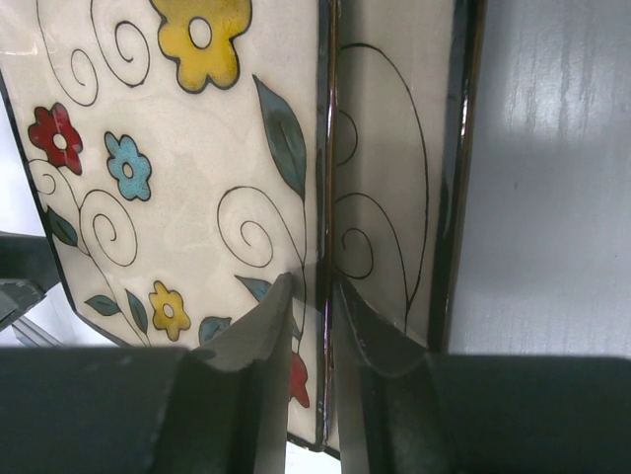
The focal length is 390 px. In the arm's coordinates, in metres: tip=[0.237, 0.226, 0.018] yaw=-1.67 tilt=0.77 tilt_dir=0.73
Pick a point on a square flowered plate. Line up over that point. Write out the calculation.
Square flowered plate: pixel (170, 118)
Going straight down, the gripper lands at: (313, 287)
Offset right in the image: about -0.066 m
Offset up in the image: about 0.060 m
Image right, in the arm's axes = (cos(yaw), sin(yaw)) = (cos(-1.67), sin(-1.67)) = (-0.099, -0.995)
Image up, in the arm's axes = (-sin(yaw), cos(yaw)) = (0.995, -0.099)
Move = offset right * image right + offset up * image up = -0.066 * (-0.099, -0.995) + 0.060 * (0.995, -0.099) = (0.066, 0.060) m
Target = tip + move = (0.237, 0.226) + (0.066, 0.060) = (0.303, 0.286) m
Length of the move = sqrt(0.066^2 + 0.060^2) = 0.089 m
Lined up before the move (within 0.02 m)? 0.089 >= 0.02, so no
